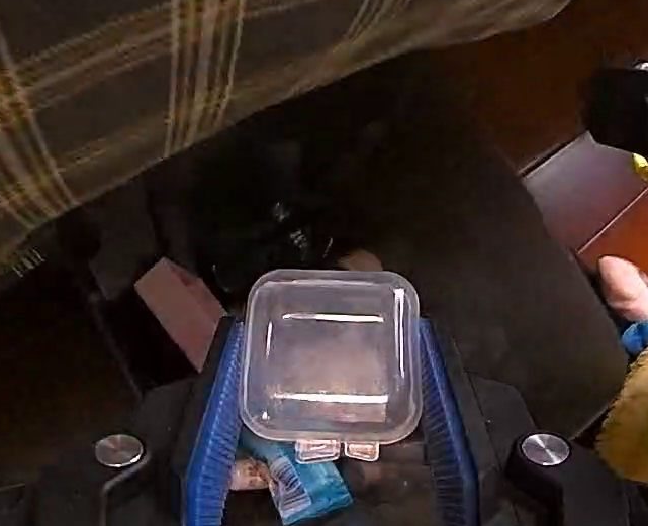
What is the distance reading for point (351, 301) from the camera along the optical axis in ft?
0.446

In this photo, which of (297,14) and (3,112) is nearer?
(3,112)

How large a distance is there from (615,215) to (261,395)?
1.741 ft

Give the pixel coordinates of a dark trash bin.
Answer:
(434, 215)

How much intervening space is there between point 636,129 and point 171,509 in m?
0.113

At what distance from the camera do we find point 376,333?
132 millimetres

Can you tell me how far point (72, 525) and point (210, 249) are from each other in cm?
32.9

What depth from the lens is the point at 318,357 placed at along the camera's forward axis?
0.426 feet

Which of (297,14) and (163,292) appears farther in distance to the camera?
(163,292)

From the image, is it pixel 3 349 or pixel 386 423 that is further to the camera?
pixel 3 349

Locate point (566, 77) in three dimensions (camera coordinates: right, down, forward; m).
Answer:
(0.247, -0.184, 0.579)

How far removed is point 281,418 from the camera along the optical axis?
121mm

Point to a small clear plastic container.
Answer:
(330, 354)

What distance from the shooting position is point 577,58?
59.0 cm

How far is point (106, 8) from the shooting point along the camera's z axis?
0.280 ft

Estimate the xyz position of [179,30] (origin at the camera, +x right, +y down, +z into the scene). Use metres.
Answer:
(-0.026, -0.040, 0.102)

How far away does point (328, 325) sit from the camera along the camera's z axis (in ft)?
0.438

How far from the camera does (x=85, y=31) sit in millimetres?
87

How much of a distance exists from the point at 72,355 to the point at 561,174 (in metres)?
0.450
